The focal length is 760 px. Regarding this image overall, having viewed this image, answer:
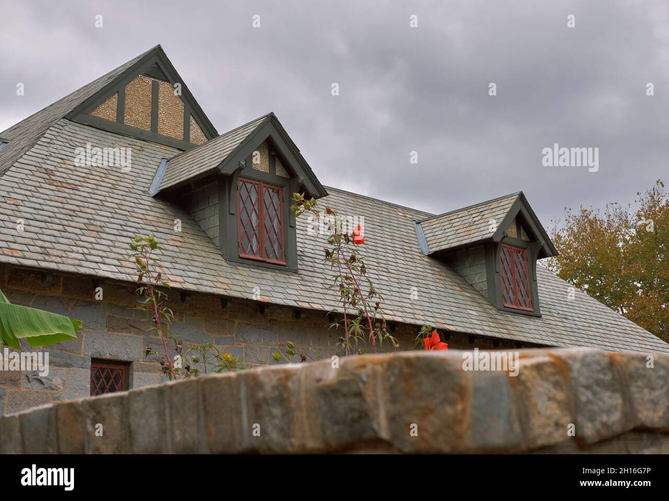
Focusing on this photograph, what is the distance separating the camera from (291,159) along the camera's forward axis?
11.9 m

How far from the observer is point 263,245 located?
11.6 meters

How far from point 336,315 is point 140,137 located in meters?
5.06

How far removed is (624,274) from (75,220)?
2539 cm

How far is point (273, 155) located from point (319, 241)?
6.46 feet

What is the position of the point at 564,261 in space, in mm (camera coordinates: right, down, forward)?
(9908, 486, 32795)

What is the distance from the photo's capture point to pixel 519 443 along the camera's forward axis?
1.73 metres

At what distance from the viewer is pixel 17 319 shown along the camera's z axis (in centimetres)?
658

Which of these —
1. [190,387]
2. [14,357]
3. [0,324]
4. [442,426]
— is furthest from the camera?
[14,357]

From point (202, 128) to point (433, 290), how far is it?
5.48 meters

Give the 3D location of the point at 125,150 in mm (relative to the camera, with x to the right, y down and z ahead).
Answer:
(-3492, -1676, 12701)

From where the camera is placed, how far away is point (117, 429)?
2443 mm

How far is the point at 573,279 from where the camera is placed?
32.4m

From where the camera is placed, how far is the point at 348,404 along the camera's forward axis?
1.88m

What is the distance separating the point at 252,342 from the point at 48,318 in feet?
12.9

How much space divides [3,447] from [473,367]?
203cm

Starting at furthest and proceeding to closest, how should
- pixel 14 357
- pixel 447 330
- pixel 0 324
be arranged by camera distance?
pixel 447 330 → pixel 14 357 → pixel 0 324

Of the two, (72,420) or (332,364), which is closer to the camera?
(332,364)

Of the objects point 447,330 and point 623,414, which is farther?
point 447,330

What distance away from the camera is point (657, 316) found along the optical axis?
29041mm

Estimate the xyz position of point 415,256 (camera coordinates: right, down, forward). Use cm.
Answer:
(165, 12, 1540)

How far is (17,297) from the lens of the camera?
8.49 m
